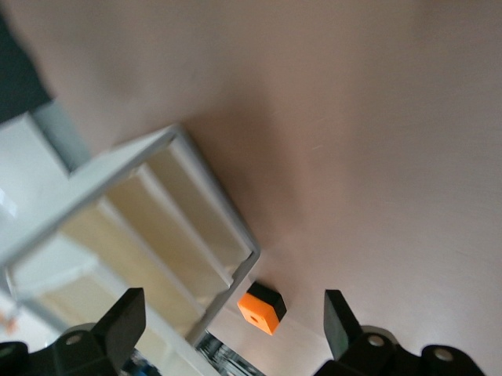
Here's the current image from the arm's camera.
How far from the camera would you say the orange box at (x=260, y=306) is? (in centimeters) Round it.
64 cm
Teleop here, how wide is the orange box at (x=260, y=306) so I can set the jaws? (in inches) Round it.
4 in
